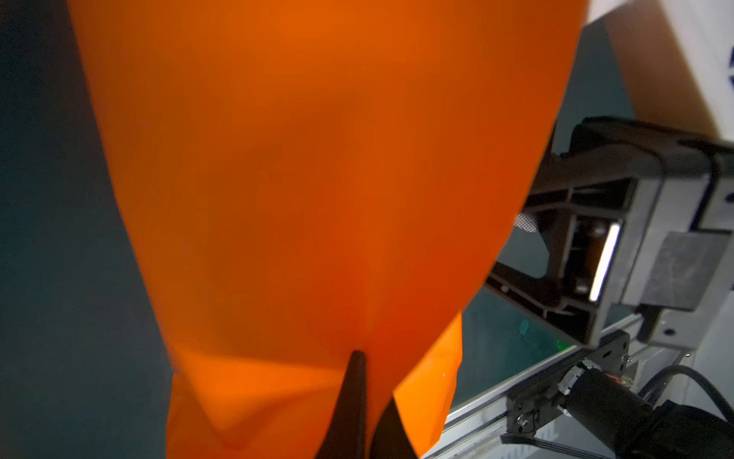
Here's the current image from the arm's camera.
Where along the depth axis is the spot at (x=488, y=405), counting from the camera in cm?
29.5 cm

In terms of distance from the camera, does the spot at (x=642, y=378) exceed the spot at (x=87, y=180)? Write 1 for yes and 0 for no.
1

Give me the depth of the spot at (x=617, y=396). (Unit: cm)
28.7 cm

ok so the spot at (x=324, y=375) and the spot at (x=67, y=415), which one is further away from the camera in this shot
the spot at (x=67, y=415)

